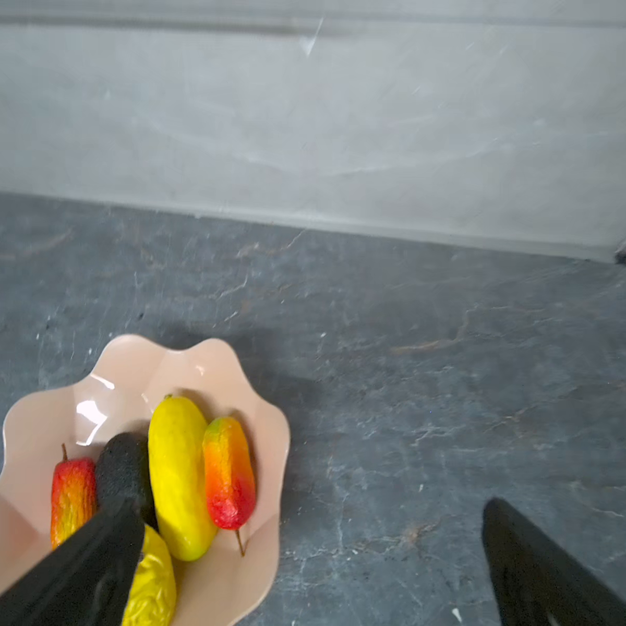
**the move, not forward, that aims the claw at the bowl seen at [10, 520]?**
I'd say 24.2 centimeters to the left and 17.8 centimeters down.

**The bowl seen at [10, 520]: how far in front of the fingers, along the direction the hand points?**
Still 11.9 centimeters.

